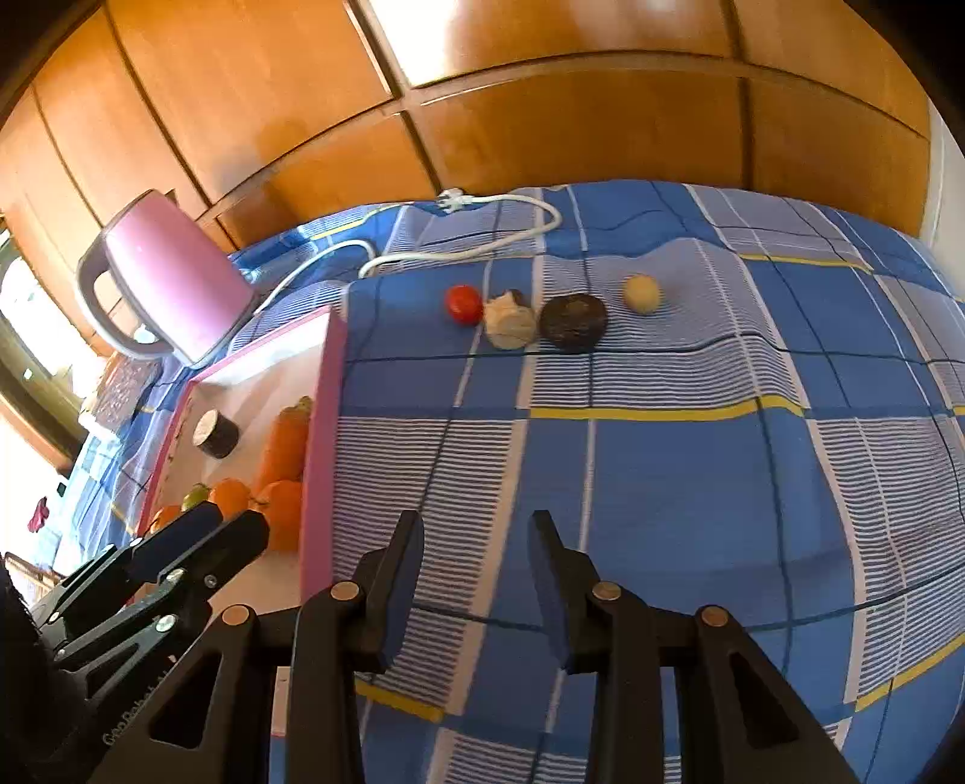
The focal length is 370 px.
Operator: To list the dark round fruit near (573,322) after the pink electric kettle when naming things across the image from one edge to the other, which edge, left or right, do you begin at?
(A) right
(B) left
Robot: B
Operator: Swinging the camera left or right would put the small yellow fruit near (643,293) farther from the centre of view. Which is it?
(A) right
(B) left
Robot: B
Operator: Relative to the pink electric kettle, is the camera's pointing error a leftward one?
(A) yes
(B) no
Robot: B
